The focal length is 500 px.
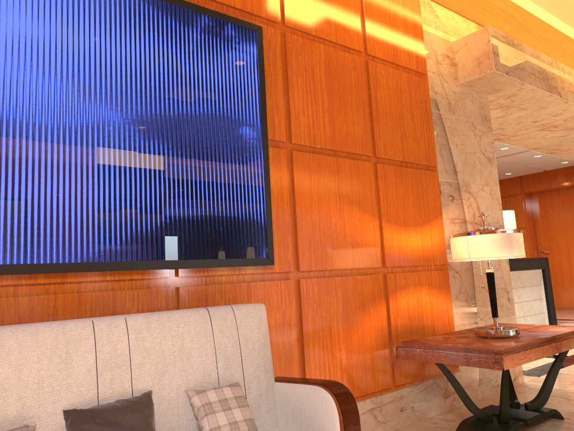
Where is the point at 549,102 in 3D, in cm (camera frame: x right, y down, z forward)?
(280, -99, 529)

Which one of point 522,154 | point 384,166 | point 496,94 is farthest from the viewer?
point 522,154

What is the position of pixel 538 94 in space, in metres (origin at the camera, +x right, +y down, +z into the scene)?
(2.55, -1.02, 5.03)

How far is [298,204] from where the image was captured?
308 centimetres

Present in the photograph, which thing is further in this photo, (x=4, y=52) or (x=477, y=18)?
(x=477, y=18)

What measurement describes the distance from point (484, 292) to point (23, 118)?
3.79 meters

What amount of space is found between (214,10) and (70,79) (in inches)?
38.1

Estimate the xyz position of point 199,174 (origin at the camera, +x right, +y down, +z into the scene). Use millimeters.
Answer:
(-461, -112, 2611)

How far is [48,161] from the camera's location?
2151 mm

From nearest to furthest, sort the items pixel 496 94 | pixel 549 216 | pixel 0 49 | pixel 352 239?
pixel 0 49 < pixel 352 239 < pixel 496 94 < pixel 549 216

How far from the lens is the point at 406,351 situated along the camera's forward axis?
3131 mm

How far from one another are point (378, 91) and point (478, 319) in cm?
211

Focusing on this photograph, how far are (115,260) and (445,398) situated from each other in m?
2.77

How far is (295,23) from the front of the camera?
3.32 m

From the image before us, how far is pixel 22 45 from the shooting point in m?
2.16

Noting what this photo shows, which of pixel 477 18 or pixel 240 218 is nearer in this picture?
pixel 240 218

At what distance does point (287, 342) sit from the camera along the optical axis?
9.38 feet

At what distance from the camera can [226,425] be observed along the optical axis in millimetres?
1987

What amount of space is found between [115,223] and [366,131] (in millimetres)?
1987

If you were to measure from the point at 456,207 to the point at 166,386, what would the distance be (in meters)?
3.03

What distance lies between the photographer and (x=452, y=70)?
181 inches

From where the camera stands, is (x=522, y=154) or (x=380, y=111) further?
(x=522, y=154)

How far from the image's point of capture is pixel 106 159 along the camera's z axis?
2313mm
